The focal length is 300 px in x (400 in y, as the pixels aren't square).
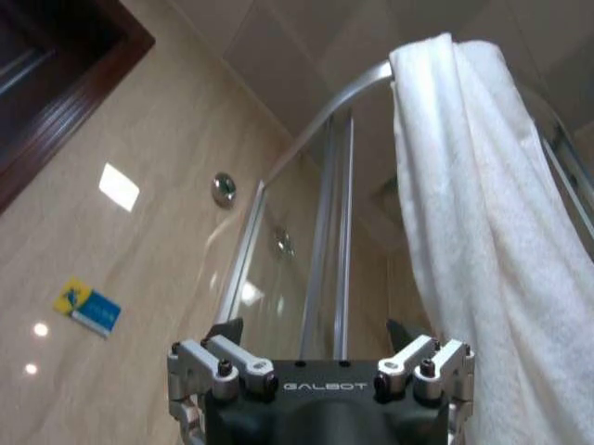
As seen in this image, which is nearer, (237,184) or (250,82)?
(237,184)

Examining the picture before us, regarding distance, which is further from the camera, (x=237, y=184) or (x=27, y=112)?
(x=237, y=184)

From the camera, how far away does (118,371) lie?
0.681m

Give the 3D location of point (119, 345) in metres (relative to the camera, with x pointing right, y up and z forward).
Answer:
(-0.419, -0.208, 0.701)

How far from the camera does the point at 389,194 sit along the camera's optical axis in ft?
3.793

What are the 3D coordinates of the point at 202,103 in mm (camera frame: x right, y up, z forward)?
(-370, 353, 1161)

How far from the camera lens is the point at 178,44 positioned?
1173 mm

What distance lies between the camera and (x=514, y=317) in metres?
0.333

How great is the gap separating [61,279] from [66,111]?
0.357 m

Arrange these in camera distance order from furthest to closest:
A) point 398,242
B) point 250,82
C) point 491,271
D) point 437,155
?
point 398,242 > point 250,82 > point 437,155 > point 491,271

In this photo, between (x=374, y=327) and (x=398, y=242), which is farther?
(x=398, y=242)

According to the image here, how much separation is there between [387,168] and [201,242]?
2.322ft

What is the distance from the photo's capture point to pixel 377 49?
1184 mm

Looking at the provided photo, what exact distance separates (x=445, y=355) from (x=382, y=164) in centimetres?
109.0

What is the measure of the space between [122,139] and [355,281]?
3.455 feet

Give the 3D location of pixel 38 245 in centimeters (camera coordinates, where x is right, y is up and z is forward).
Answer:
(-57.4, -3.2, 66.4)

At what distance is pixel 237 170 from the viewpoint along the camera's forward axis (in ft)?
3.830

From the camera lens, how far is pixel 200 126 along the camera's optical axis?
1.114 m

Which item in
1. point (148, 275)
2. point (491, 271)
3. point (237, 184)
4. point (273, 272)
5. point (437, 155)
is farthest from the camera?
point (237, 184)

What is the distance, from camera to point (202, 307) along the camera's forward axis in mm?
875

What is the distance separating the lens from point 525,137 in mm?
592

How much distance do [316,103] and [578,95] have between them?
1.004 metres

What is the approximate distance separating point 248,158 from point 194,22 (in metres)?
0.485
